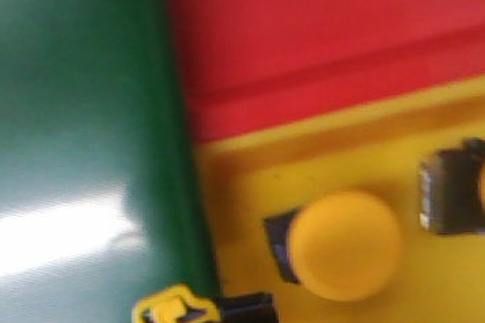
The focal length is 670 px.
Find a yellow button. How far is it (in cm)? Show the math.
Position in the image: (344, 238)
Opposite edges: (290, 265), (399, 229)
Apparent span = sqrt((399 - 290)**2 + (265 - 229)**2) = 115 px
Real span ~ 3.8 cm
Depth = focal length * real span / apparent span = 670 * 3.8 / 115 = 22.1 cm
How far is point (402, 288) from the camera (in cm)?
30.0
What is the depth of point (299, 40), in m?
0.297
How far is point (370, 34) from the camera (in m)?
0.297
